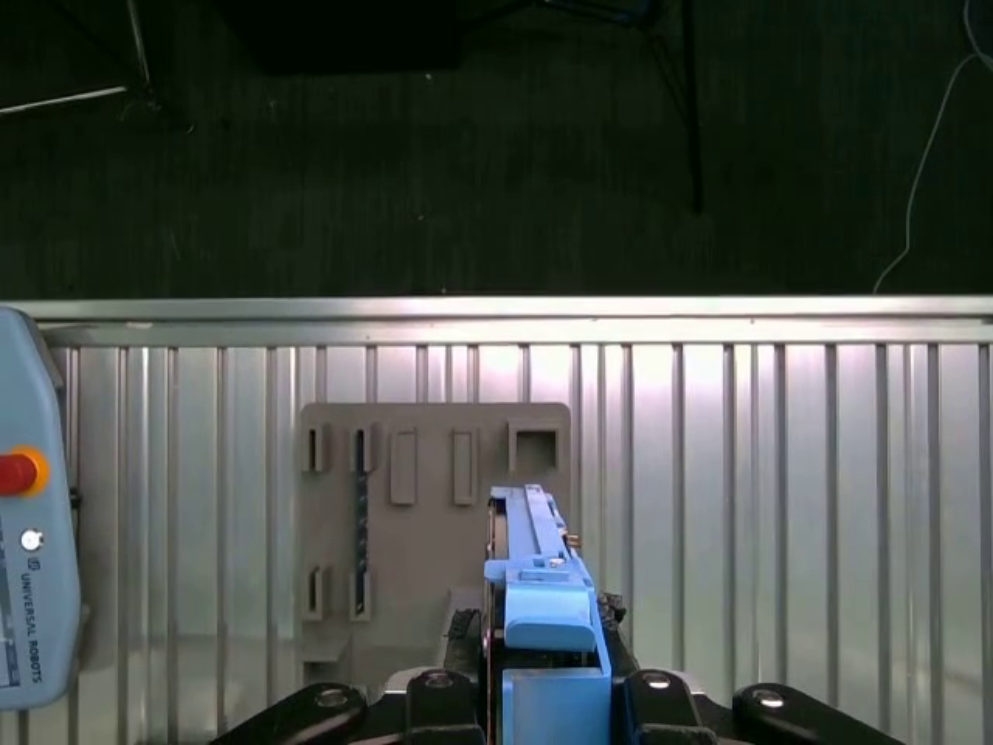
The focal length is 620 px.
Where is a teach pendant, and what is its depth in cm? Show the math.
Location: (28, 576)
Endpoints: (41, 339), (41, 705)
Size in pixels = 705 − 339 = 366 px
Actual size ≈ 26.6 cm
Depth = focal length × actual size / size in pixels = 620 × 26.6 / 366 = 45.1 cm
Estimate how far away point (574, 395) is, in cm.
47.7
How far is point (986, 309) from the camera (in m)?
0.471
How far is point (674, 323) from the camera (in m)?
0.477
